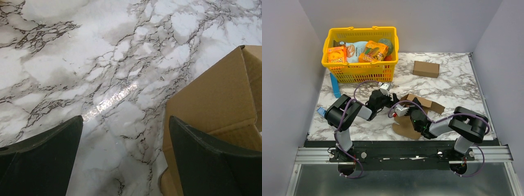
How far into the scene is the spot at pixel x=189, y=35, counting from the camera?
=> Approximately 10.1 inches.
How far off is the spot at pixel x=37, y=112 from the box panel @ x=212, y=98?
=> Approximately 5.9 inches.
What is the true 3D distance from the spot at pixel x=120, y=122 to the spot at pixel x=105, y=139?
=> Approximately 1.0 inches.
From where this photo was taken, how far away is the spot at pixel x=123, y=114?
=> Approximately 6.8 inches.
